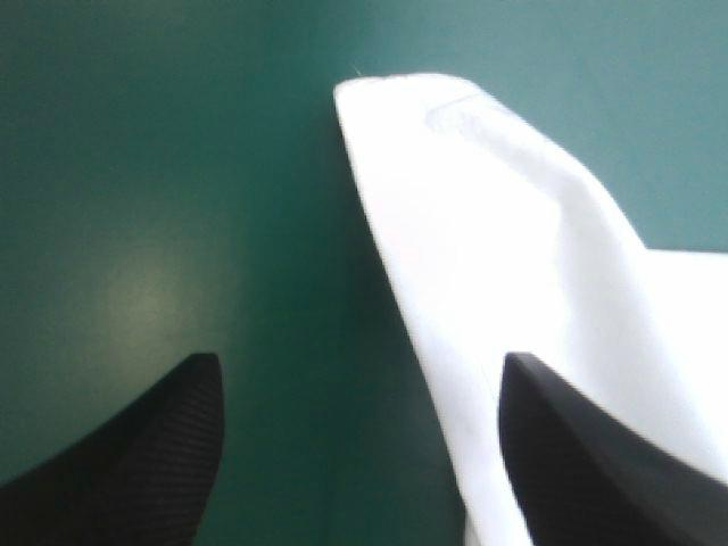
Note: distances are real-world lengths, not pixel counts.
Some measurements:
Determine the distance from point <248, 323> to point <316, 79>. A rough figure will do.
The Euclidean distance from point <248, 323> to point <316, 79> measures 9 centimetres.

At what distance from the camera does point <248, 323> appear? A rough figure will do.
The range from the camera to point <248, 323> is 20 centimetres.

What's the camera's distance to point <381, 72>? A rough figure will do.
In this image, the depth of point <381, 72> is roughly 19 centimetres.

